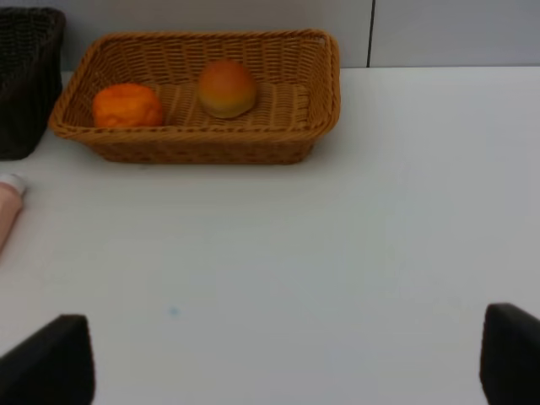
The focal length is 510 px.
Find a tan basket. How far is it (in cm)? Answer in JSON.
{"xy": [293, 65], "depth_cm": 61.9}
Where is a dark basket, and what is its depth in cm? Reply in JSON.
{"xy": [30, 31], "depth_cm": 61.6}
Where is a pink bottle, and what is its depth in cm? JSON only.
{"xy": [12, 185], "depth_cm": 50.7}
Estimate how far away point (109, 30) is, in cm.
63.9
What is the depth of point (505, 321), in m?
0.11
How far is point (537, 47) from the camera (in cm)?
61.4
